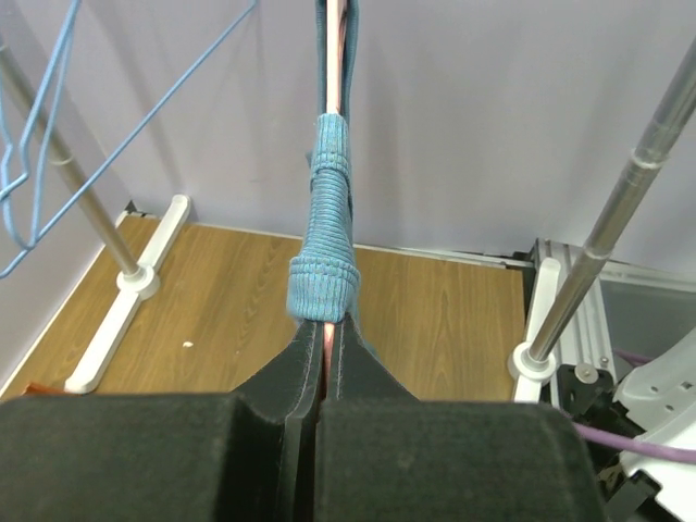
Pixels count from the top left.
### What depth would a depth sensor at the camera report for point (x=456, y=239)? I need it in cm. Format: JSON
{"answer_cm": 75}

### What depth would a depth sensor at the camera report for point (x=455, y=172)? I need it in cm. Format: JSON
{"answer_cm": 63}

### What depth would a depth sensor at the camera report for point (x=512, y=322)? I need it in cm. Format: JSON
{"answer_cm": 64}

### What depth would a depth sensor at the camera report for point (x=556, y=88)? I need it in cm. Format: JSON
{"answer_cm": 50}

